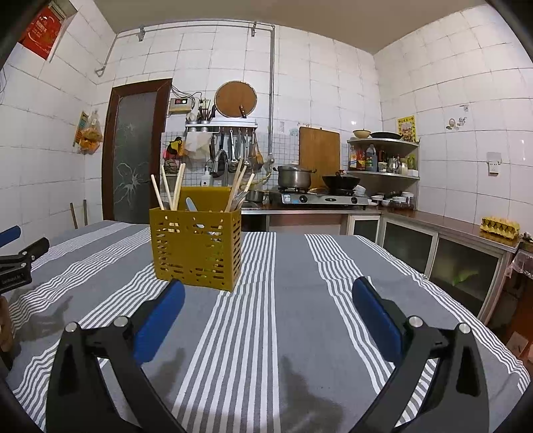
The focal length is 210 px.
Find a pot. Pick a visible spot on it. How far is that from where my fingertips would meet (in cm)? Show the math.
Where the fingertips would meet: at (268, 276), depth ≈ 12.9 cm
Pot: at (295, 177), depth ≈ 140.9 cm
Ahead = object depth − fingertip depth = 140.9 − 12.9 = 128.0 cm
Right of the fingertips ≈ 19.9 cm
Down from the fingertips ≈ -33.5 cm
Straight-line distance = √(ahead² + right² + down²) = √(128.0² + 19.9² + (-33.5)²) = 133.8 cm
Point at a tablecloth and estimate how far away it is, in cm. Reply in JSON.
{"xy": [293, 300], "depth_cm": 29.2}
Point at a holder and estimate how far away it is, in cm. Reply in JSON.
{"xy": [197, 248], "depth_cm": 31.3}
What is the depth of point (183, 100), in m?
1.43
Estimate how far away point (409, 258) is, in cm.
117.1
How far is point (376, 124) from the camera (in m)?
1.92
